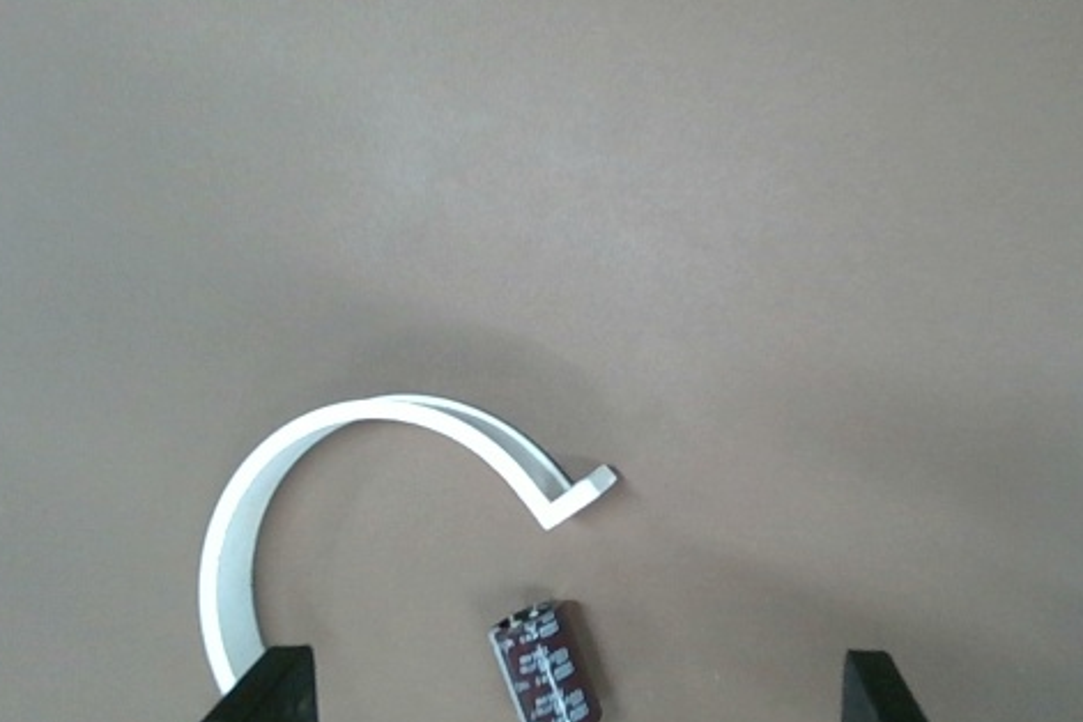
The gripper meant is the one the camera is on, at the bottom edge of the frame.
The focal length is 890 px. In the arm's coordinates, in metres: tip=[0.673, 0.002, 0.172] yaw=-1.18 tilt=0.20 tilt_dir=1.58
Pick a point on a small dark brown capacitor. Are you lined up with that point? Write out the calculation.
Small dark brown capacitor: pixel (548, 670)
Spot straight below the gripper: (697, 519)
Offset right in the picture ≈ -0.053 m
Offset up in the picture ≈ -0.052 m
Picture right, in the arm's axes = (cos(yaw), sin(yaw)) = (cos(-1.18), sin(-1.18)) = (0.381, -0.925)
Picture up, in the arm's axes = (-sin(yaw), cos(yaw)) = (0.925, 0.381)
Move = offset right × picture right + offset up × picture up = -0.053 × (0.381, -0.925) + (-0.052) × (0.925, 0.381) = (-0.068, 0.029) m
New position = tip + move = (0.673, 0.002) + (-0.068, 0.029) = (0.605, 0.031) m
Distance to move = √((-0.068)² + 0.029²) = 0.074 m
Lined up (within 0.02 m)? 0.074 ≥ 0.02, so no
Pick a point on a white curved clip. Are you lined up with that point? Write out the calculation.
White curved clip: pixel (277, 461)
Spot straight below the gripper: (697, 519)
Offset right in the picture ≈ -0.165 m
Offset up in the picture ≈ 0.022 m
Picture right, in the arm's axes = (cos(yaw), sin(yaw)) = (cos(-1.18), sin(-1.18)) = (0.381, -0.925)
Picture up, in the arm's axes = (-sin(yaw), cos(yaw)) = (0.925, 0.381)
Move = offset right × picture right + offset up × picture up = -0.165 × (0.381, -0.925) + 0.022 × (0.925, 0.381) = (-0.043, 0.161) m
New position = tip + move = (0.673, 0.002) + (-0.043, 0.161) = (0.630, 0.163) m
Distance to move = √((-0.043)² + 0.161²) = 0.167 m
Lined up (within 0.02 m)? 0.167 ≥ 0.02, so no
